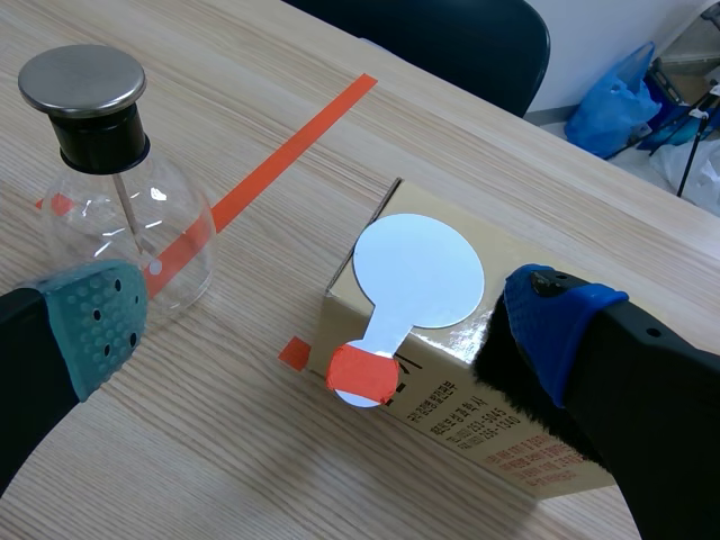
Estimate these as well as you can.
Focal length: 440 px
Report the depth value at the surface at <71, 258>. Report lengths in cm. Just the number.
23.8
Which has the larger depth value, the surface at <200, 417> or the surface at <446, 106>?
surface at <446, 106>
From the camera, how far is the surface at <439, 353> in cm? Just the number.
20.9
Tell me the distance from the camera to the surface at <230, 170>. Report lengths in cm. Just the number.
38.5
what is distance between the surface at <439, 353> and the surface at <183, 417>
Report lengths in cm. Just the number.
16.5
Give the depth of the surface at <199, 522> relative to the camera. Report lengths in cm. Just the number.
23.9
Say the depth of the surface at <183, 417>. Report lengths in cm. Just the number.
26.7
